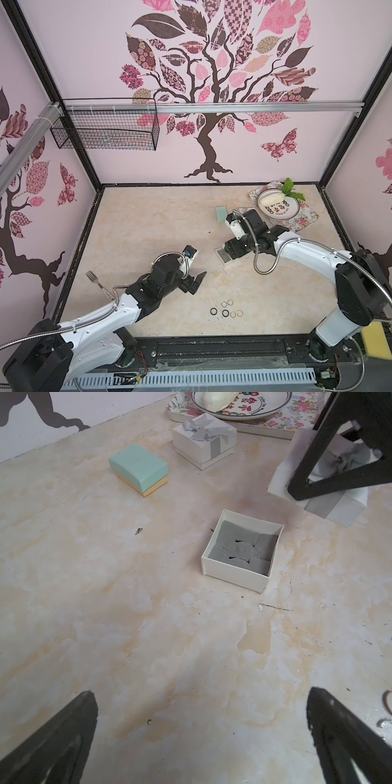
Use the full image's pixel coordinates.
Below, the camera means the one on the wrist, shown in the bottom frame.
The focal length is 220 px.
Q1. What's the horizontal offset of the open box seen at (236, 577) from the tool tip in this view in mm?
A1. 41mm to the right.

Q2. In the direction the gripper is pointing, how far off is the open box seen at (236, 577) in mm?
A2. 151mm.

